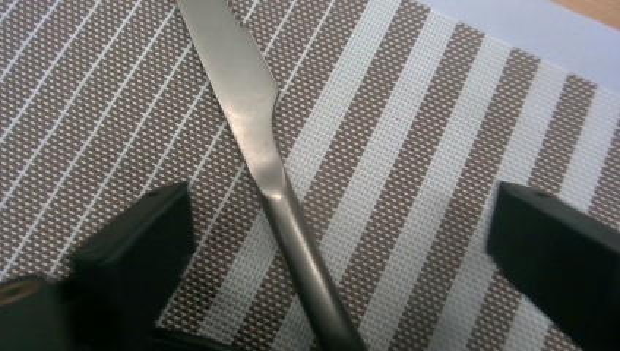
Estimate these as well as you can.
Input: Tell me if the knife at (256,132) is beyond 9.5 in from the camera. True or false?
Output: false
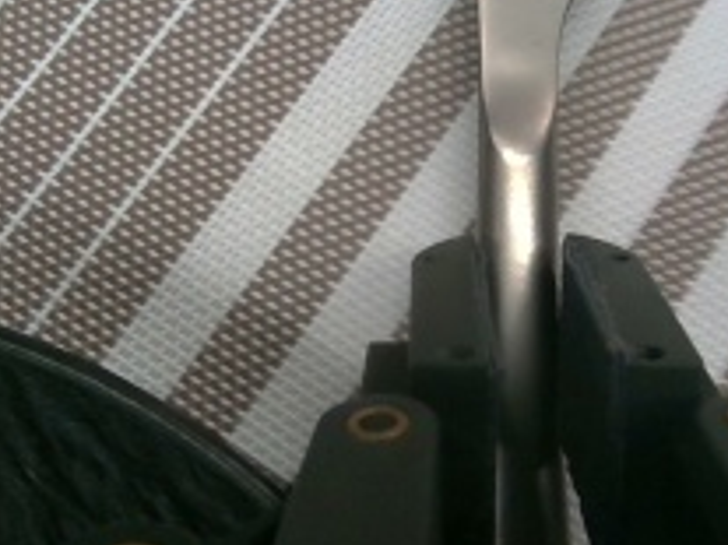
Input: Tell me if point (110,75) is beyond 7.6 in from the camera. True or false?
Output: false
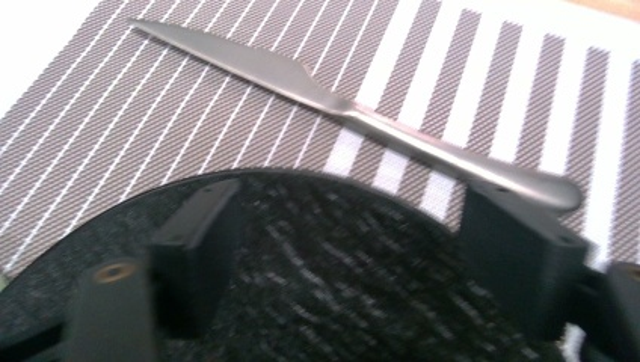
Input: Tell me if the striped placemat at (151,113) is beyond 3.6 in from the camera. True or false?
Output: true
